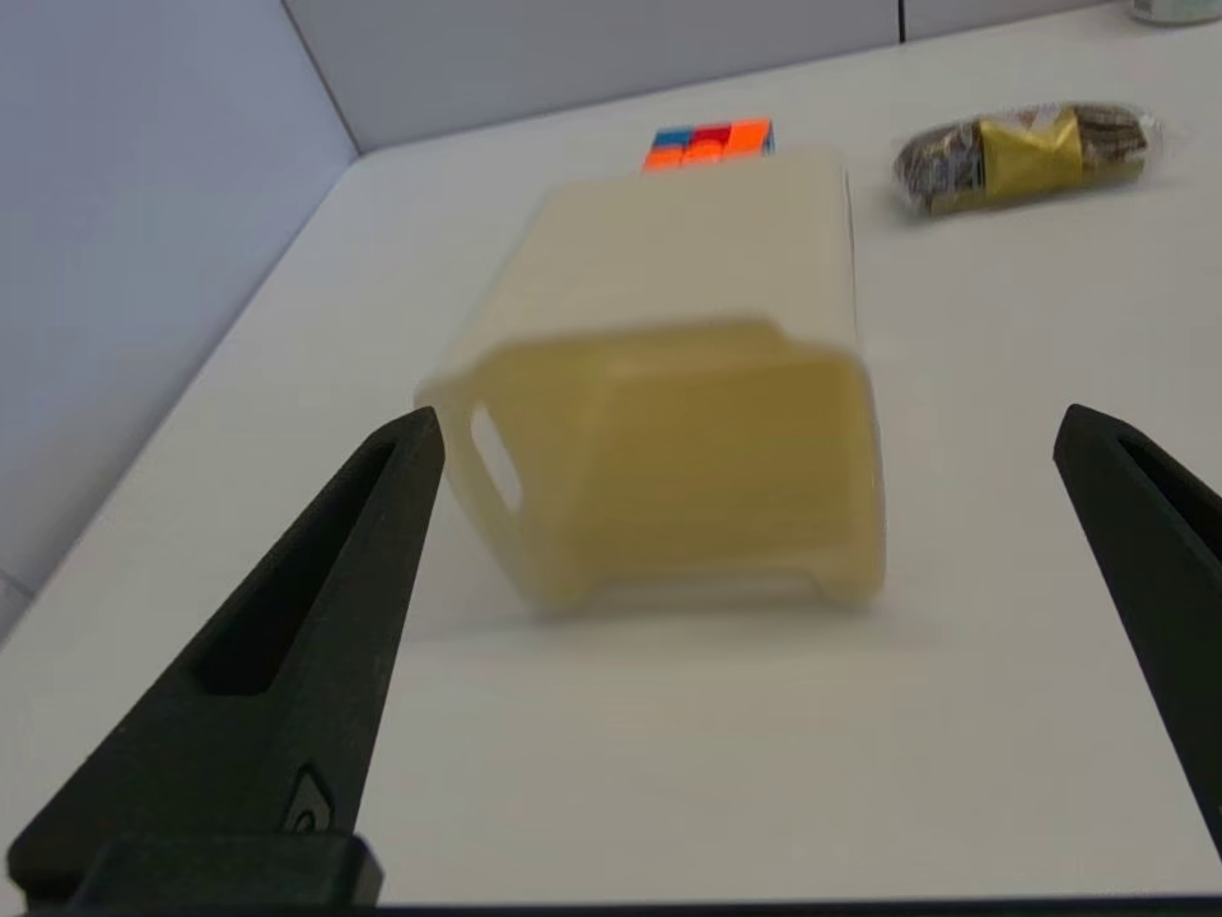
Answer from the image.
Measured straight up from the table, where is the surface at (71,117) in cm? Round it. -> roughly 12 cm
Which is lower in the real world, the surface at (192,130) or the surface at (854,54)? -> the surface at (854,54)
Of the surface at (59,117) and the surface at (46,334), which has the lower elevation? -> the surface at (46,334)
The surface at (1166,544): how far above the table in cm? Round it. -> roughly 13 cm
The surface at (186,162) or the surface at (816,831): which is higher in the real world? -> the surface at (186,162)
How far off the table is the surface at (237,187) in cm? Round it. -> roughly 5 cm
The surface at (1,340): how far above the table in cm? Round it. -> roughly 7 cm
